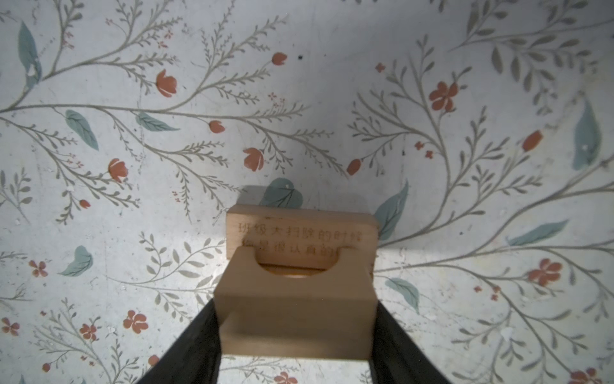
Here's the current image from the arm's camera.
<question>does the camera sit more than 29 centimetres from the spot at pixel 122,208
Return a boolean.</question>
<answer>False</answer>
<question>Which lies at the greater depth: the spot at pixel 460,282 or the spot at pixel 208,349?</question>
<answer>The spot at pixel 460,282.</answer>
<question>what is distance of the spot at pixel 268,49 to the camera
Measure in centimetres.</question>
<answer>10.3 centimetres.</answer>
<question>What distance separates the spot at pixel 274,268 from the camera? Measure in centimetres.</question>
<answer>11.1 centimetres.</answer>
